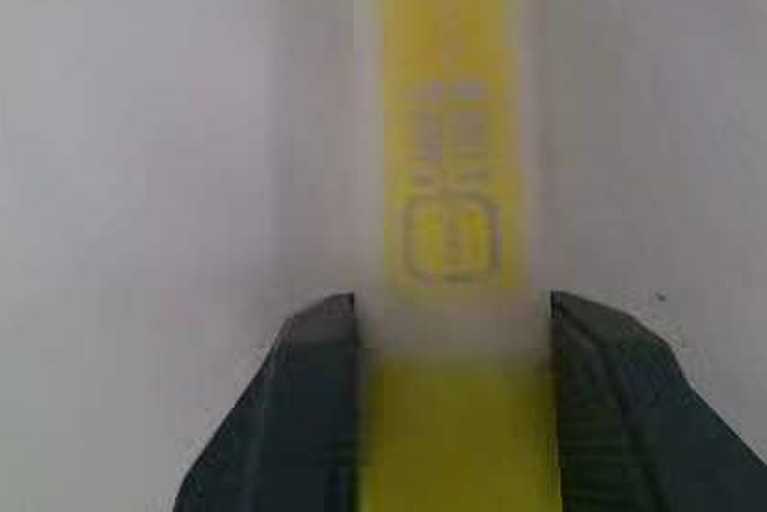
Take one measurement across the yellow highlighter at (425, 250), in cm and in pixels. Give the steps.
Real size ≈ 2.2 cm
Endpoints: (364, 250), (537, 250)
Apparent size = 537 - 364 = 173 px
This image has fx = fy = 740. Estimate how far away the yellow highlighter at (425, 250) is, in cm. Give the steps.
Depth = focal length · real size / apparent size = 740 · 2.2 / 173 = 9.4 cm
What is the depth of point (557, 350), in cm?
8.5
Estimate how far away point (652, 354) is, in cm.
7.3
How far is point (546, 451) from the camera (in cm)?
8.4
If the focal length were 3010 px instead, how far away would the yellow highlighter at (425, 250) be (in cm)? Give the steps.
Depth = focal length · real size / apparent size = 3010 · 2.2 / 173 = 38.3 cm
